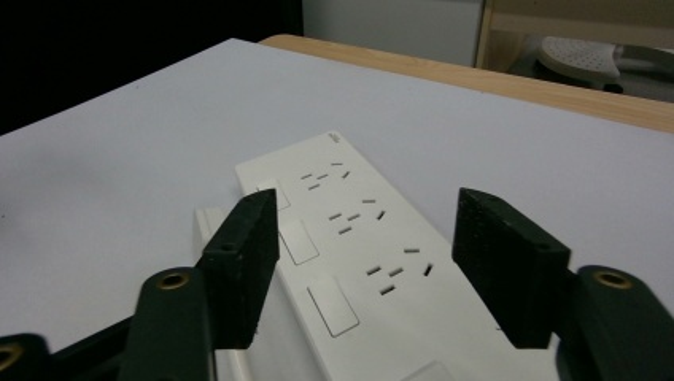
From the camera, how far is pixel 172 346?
54 millimetres

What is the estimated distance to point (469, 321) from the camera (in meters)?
0.148

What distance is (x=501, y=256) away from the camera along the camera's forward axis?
0.277ft

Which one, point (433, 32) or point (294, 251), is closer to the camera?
point (294, 251)

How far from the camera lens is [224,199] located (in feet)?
0.863

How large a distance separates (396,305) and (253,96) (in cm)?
30.9

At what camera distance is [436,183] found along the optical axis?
9.89 inches

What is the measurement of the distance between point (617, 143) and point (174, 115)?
412 mm

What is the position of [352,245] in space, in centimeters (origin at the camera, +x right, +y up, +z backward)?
(0.8, -3.0, -18.6)

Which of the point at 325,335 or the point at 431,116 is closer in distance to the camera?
the point at 325,335

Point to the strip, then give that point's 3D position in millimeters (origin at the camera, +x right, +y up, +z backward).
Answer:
[350, 197], at (9, -5, -213)

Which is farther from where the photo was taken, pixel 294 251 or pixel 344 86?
pixel 344 86

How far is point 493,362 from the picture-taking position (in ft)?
0.441

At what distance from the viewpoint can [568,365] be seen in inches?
2.64

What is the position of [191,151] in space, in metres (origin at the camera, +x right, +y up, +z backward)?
(-0.133, 0.036, -0.318)

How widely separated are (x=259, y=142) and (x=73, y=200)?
0.159 meters

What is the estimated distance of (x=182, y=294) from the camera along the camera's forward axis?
0.216 feet

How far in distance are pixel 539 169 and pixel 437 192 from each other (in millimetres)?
79
